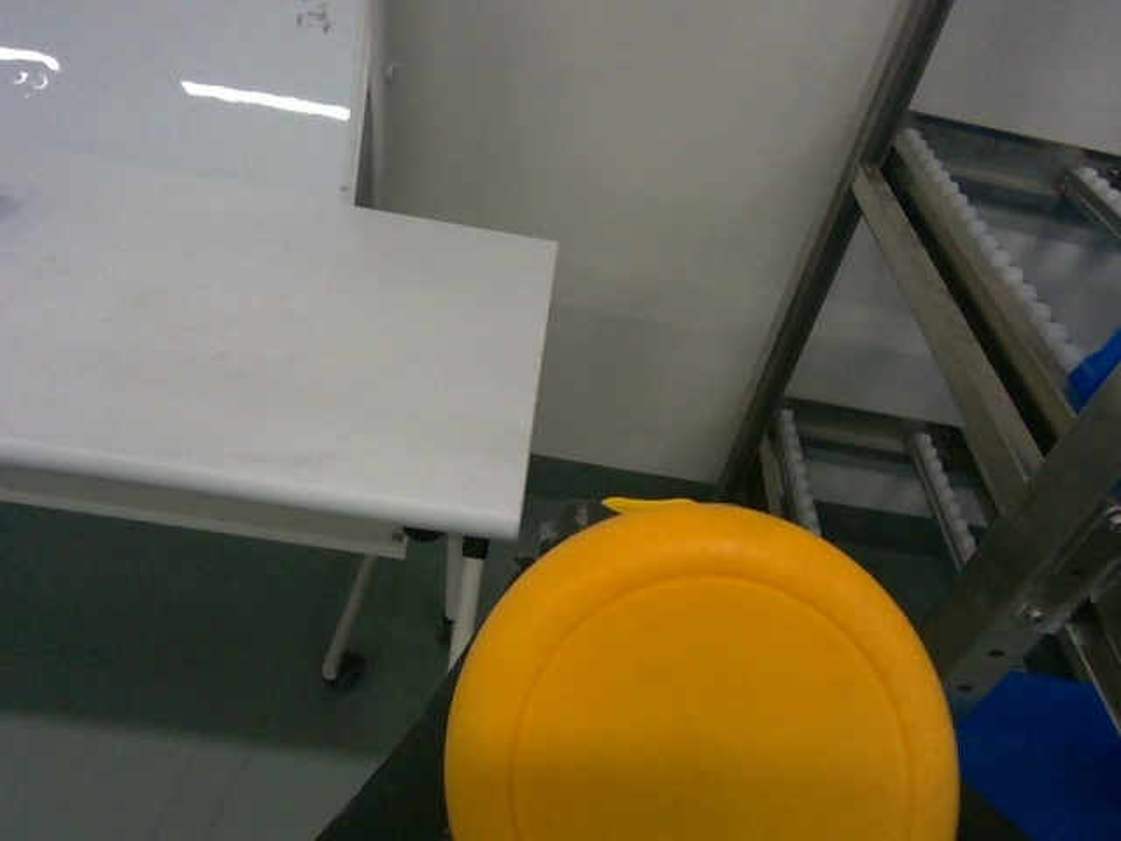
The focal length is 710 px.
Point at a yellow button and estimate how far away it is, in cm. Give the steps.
Position in the image: (694, 673)
Opposite edges: (463, 672), (932, 672)
Span in the image = 932 - 463 = 469 px
Physical span: about 4.1 cm
Depth = focal length * physical span / span in the image = 710 * 4.1 / 469 = 6.2 cm
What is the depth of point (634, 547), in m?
0.07
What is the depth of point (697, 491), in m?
1.51
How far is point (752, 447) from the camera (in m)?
1.22
